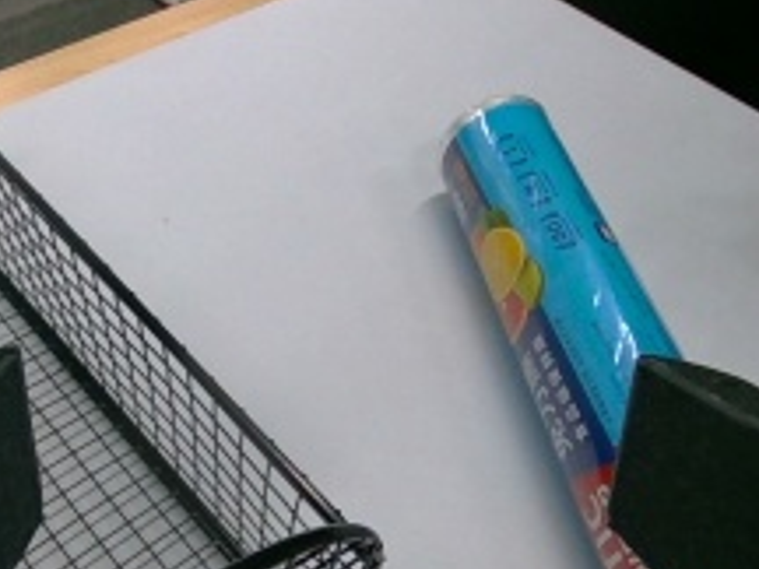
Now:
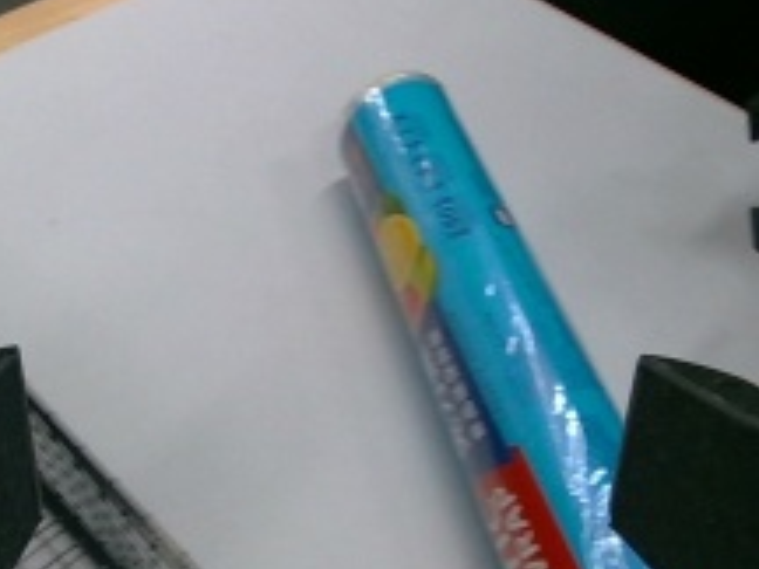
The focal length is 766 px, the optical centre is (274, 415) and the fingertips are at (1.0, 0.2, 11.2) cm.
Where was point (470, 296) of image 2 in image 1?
[577, 304]
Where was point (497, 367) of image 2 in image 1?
[602, 371]
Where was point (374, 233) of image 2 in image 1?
[475, 245]
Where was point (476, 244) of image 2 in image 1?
[582, 256]
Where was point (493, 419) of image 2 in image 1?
[598, 420]
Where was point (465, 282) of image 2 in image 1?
[571, 291]
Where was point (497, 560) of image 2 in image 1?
[595, 557]
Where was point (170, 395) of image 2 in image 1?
[274, 386]
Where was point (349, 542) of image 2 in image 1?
[449, 533]
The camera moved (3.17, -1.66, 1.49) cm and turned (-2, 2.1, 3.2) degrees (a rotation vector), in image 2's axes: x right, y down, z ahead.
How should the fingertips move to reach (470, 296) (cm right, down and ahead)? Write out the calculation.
Match in image 1: (577, 304)
Lens distortion: small
Corrected for the turn = (577, 304) rotated by (2, -2.1, -3.2) degrees = (539, 262)
Shift in x = 539 − 470 = 69 px
Pixels from centre = 539 − 274 = 265 px
Depth = (focal length × move right − pixels from centre × move ahead) / shift = (766 × 3.17 − 265 × 1.49) / 69 = (2428.22 − 394.85) / 69 = 2033.37 / 69 = 29.5 cm
Right of the camera = (x − centre x) × depth / focal length = (470 − 274) × 29.5 / 766 = 7.5 cm
Down from the camera = (y − centre y) × depth / focal length = (296 − 415) × 29.5 / 766 = -4.6 cm
From the fingertips = (right, down, depth) − fingertips = (7.5, -4.6, 29.5) − (1.0, 0.2, 11.2) = (6.5, -4.8, 18.3) cm
Between the fingers? no
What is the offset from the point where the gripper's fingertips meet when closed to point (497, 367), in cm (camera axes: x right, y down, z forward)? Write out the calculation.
Match in image 1: (602, 371)
Lens distortion: small
Corrected for the turn = (602, 371) rotated by (2, -2.1, -3.2) degrees = (567, 328)
Shift in x = 567 − 497 = 70 px
Pixels from centre = 567 − 274 = 293 px
Depth = (focal length × move right − pixels from centre × move ahead) / shift = (766 × 3.17 − 293 × 1.49) / 70 = (2428.22 − 436.57) / 70 = 1991.65 / 70 = 28.5 cm
Right of the camera = (x − centre x) × depth / focal length = (497 − 274) × 28.5 / 766 = 8.3 cm
Down from the camera = (y − centre y) × depth / focal length = (367 − 415) × 28.5 / 766 = -1.8 cm
From the fingertips = (right, down, depth) − fingertips = (8.3, -1.8, 28.5) − (1.0, 0.2, 11.2) = (7.3, -2.0, 17.3) cm
Between the fingers? no
